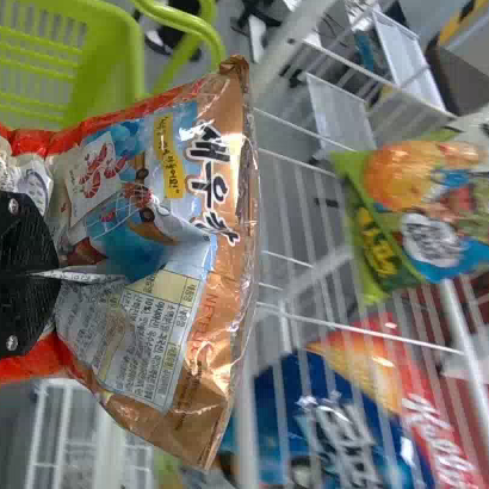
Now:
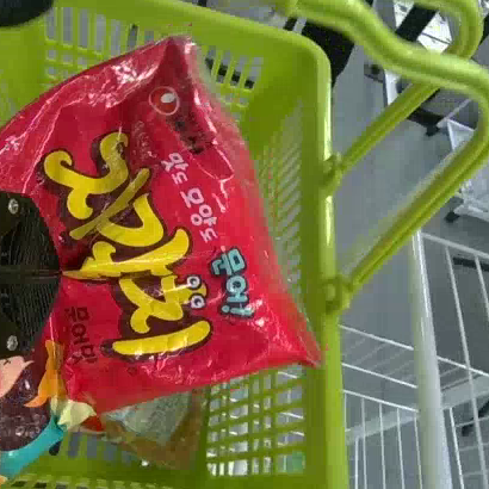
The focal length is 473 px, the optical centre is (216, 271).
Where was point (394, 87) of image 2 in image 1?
[259, 41]
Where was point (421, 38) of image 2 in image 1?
out of view
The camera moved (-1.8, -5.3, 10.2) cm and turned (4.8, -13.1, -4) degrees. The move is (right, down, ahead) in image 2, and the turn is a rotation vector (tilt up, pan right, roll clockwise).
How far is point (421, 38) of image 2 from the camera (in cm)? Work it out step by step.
Match in image 1: out of view, so can't triangulate
Estimated depth: about 245.1 cm
